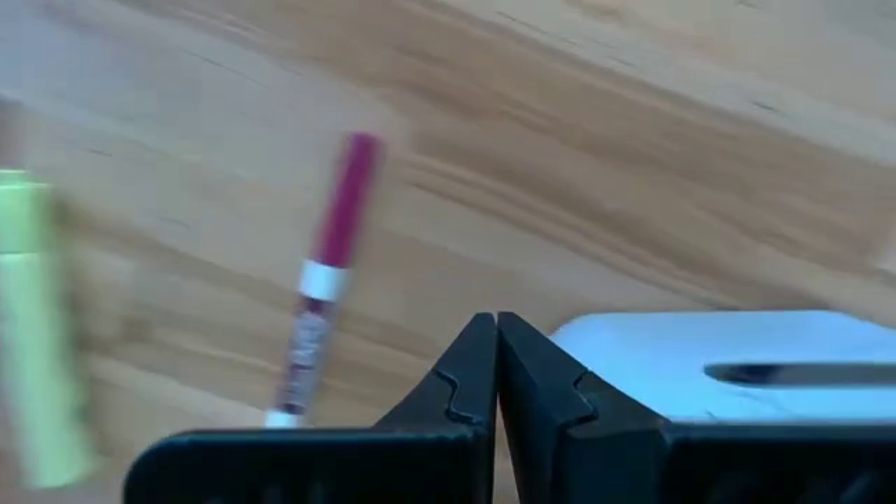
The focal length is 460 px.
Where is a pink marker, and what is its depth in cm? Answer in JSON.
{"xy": [325, 270], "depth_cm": 17.0}
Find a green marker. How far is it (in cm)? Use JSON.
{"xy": [45, 392], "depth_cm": 17.2}
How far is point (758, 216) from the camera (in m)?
0.16
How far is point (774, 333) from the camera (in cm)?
16.2
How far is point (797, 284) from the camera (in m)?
0.16
